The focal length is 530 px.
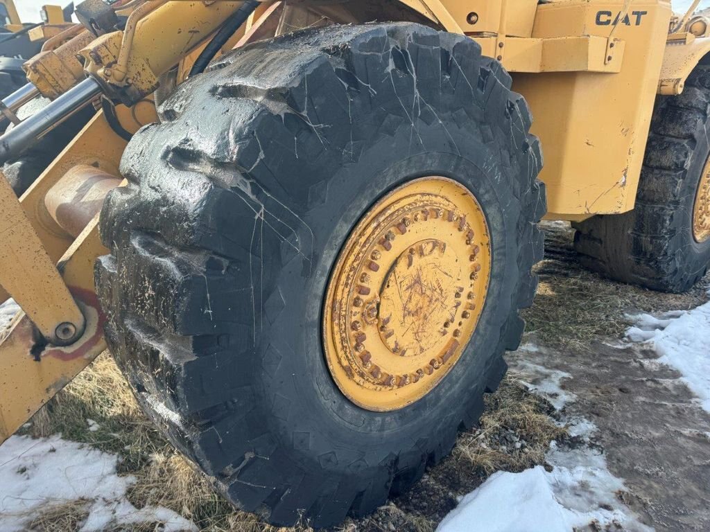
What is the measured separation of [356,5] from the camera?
86.2 inches

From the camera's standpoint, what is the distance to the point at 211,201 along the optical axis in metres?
1.30

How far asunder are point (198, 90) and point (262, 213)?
0.47 metres

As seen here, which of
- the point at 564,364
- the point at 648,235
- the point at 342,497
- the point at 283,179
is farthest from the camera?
the point at 648,235

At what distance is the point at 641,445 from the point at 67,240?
9.92 feet

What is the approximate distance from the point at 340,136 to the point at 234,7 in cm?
124

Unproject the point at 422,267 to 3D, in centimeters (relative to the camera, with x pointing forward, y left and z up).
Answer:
(183, -23, 0)

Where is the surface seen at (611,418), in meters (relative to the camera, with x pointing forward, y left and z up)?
(2.61, -1.27, -0.75)

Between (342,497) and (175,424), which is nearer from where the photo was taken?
(175,424)

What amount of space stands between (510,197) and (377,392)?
0.91 m

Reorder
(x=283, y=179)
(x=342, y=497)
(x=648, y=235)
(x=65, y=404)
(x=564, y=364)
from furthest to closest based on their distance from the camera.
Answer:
(x=648, y=235) > (x=564, y=364) > (x=65, y=404) > (x=342, y=497) > (x=283, y=179)

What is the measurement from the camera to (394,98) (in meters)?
1.59

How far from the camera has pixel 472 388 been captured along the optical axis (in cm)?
221

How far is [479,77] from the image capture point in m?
1.84

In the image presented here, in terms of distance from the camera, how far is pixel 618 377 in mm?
3008

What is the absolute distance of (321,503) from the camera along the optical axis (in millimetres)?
1750

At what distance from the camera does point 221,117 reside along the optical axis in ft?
4.57

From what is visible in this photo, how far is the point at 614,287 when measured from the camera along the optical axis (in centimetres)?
419

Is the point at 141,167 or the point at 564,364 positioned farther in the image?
the point at 564,364

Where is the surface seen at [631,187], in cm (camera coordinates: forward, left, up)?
(318, -167, 47)

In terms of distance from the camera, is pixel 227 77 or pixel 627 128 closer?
pixel 227 77

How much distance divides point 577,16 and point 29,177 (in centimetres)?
313

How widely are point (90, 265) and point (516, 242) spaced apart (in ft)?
5.38
